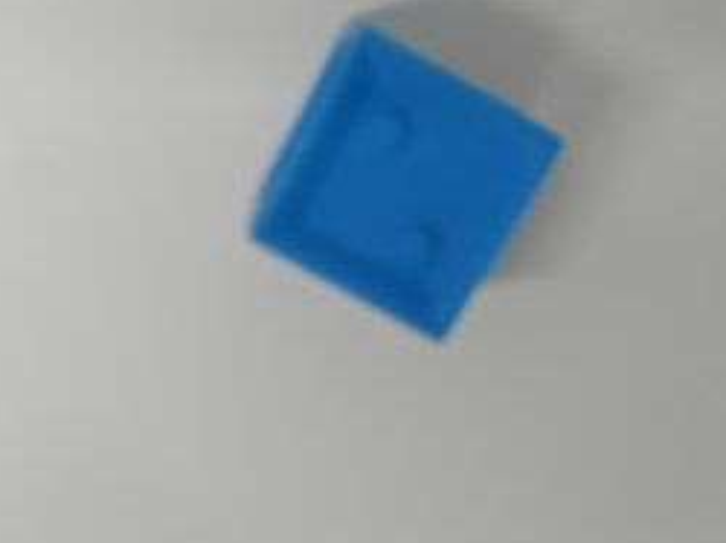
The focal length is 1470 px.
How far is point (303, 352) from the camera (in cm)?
40.3
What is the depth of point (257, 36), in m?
0.38
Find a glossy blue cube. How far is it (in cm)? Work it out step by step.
Position in the image: (399, 190)
Endpoints: (299, 125), (508, 240)
Apparent size = sqrt((508 - 299)^2 + (240 - 125)^2) = 239 px
True size: about 5.5 cm
Depth = focal length * true size / apparent size = 1470 * 5.5 / 239 = 33.8 cm
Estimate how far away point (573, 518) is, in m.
0.41
